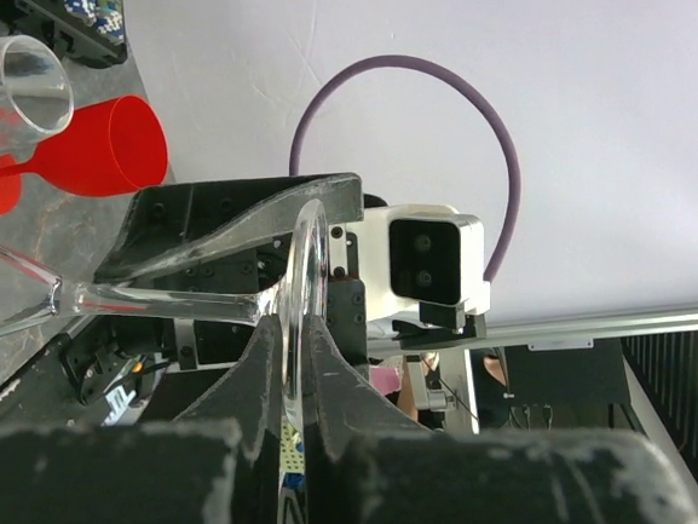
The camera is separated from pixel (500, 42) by 70.8 centimetres.
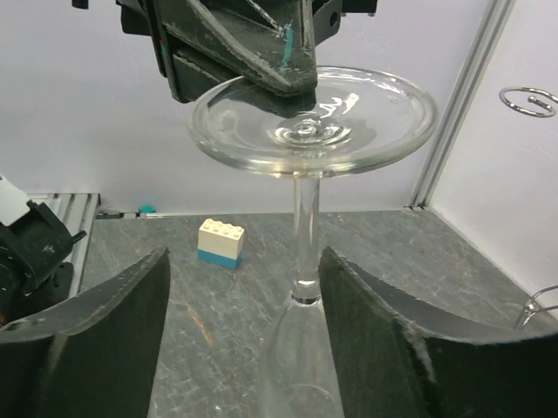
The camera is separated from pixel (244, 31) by 14.0 centimetres.
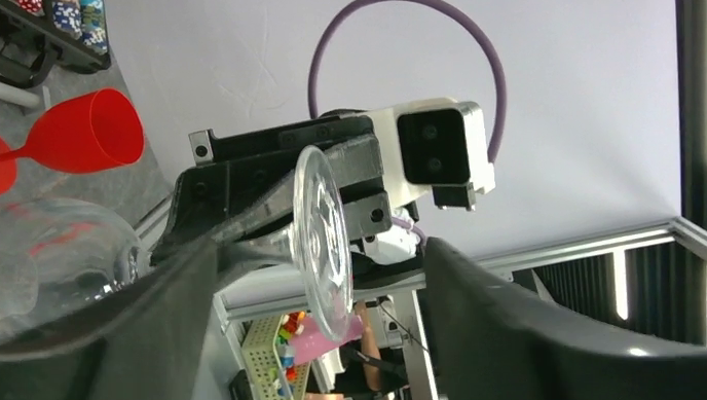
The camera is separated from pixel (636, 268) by 310.3 centimetres.
